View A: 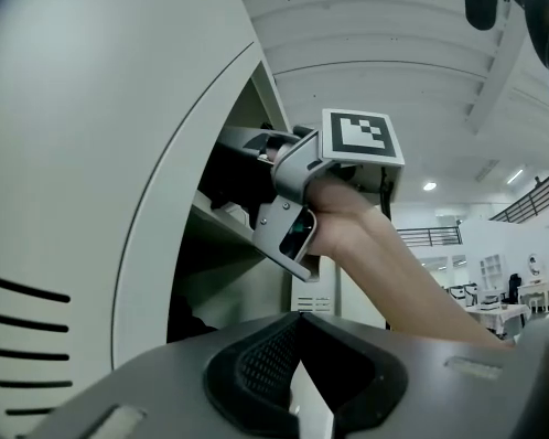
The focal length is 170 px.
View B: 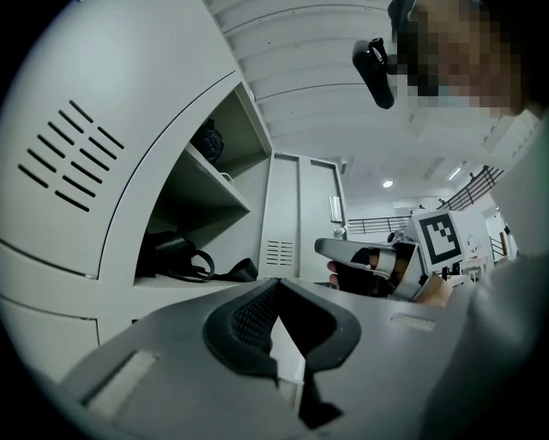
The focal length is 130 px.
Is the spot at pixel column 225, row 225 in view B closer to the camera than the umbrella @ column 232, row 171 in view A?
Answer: No
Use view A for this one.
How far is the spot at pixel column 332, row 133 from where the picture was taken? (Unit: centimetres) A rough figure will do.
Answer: 12
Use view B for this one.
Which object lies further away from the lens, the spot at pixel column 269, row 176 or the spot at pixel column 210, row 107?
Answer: spot at pixel column 269, row 176
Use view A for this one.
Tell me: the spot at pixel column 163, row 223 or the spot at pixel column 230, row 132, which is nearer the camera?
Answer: spot at pixel column 163, row 223
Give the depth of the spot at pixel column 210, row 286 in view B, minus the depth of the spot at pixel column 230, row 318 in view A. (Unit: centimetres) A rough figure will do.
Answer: -17
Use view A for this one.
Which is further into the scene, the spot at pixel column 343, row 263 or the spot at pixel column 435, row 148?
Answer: spot at pixel column 435, row 148
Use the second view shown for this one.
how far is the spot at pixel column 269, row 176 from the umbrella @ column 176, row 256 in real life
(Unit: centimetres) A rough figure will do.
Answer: 32
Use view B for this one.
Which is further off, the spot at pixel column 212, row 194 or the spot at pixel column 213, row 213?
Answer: spot at pixel column 213, row 213
